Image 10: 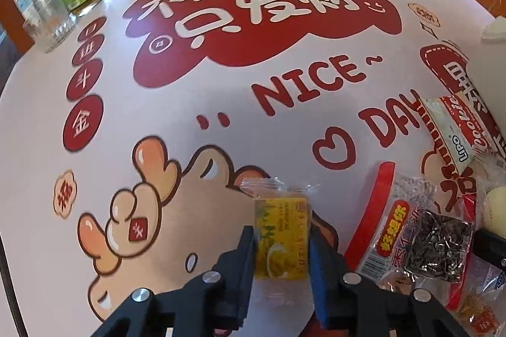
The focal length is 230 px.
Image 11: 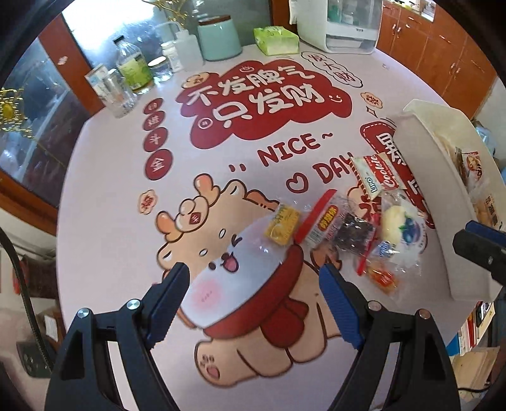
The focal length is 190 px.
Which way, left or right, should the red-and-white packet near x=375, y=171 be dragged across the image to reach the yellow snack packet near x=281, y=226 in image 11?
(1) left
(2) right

(1)

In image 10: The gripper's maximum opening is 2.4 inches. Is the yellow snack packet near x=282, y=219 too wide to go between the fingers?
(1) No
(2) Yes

(1)

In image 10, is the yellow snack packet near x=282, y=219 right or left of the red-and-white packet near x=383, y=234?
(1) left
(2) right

(1)

